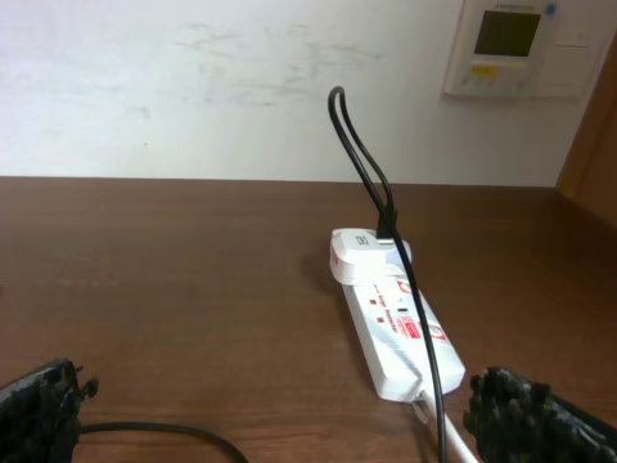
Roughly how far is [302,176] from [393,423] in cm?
41.4

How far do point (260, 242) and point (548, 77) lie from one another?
479mm

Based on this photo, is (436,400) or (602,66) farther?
(602,66)

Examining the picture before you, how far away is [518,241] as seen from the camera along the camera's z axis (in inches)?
21.14

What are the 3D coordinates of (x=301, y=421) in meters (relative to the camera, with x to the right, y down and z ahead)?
(-0.005, 0.127, 0.278)

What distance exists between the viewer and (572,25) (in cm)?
57.9

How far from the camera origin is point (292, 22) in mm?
523

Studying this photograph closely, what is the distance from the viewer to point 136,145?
0.567 meters

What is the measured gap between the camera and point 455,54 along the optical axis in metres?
0.572

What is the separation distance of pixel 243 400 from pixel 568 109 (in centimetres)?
64.2

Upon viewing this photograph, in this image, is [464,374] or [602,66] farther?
[602,66]

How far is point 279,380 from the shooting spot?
0.306 metres

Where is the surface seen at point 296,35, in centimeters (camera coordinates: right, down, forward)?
(-1.6, -25.0, 53.0)

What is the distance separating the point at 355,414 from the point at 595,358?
22.3cm

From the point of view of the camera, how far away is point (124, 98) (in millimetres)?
532

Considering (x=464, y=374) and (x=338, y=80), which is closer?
(x=464, y=374)

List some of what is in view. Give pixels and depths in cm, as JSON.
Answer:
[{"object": "wall", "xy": [131, 77], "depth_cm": 52.2}, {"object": "socket", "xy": [396, 320], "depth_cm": 33.9}]

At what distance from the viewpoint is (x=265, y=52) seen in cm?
53.4
